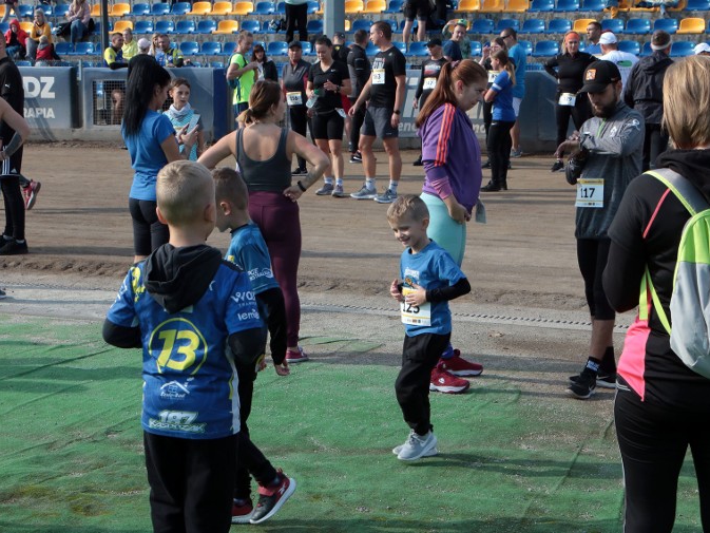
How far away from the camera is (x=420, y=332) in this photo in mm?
5202

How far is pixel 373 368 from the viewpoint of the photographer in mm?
6708

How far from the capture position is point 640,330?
309 cm

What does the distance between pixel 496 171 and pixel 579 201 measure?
823 cm

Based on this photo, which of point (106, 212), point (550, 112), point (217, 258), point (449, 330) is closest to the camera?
point (217, 258)

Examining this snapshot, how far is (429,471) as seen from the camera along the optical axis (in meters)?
4.99

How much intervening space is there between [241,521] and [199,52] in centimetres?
2317

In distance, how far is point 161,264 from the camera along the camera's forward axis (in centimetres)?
341

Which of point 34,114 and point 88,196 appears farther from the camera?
point 34,114

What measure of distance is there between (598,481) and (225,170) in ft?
6.97

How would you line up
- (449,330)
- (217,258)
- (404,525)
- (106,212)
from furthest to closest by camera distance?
1. (106,212)
2. (449,330)
3. (404,525)
4. (217,258)

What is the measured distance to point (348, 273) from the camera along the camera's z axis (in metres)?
9.70

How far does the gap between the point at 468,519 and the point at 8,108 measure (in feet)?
18.6

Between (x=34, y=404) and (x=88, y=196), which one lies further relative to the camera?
(x=88, y=196)

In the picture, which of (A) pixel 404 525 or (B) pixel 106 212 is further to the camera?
(B) pixel 106 212

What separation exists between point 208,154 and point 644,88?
7557 millimetres

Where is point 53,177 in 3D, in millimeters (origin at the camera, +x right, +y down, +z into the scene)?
(-4417, -1297, 16246)

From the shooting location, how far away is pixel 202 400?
11.3ft

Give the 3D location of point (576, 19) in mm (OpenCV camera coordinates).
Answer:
(4858, -5414, 24431)

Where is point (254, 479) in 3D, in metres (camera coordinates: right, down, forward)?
(-0.43, 0.91, 4.75)

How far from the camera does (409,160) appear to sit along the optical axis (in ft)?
58.8

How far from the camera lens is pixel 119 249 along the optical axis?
35.8 ft

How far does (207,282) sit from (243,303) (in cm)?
13
